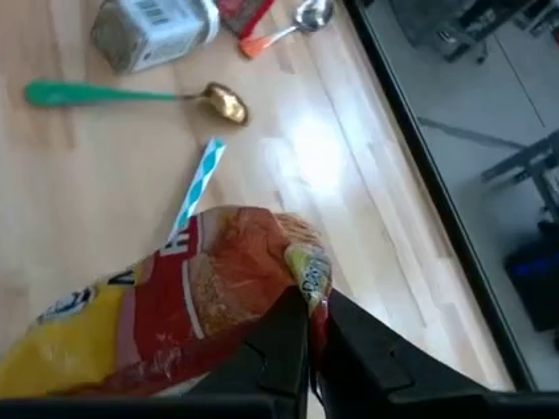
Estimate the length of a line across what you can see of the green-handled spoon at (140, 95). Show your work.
Actual size ≈ 18.3 cm
Endpoints: (27, 86), (245, 105)
Size in pixels = sqrt((245 - 27)^2 + (105 - 86)^2) = 219 px
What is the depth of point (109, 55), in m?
0.34
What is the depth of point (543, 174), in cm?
291.0
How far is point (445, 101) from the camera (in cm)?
319.6
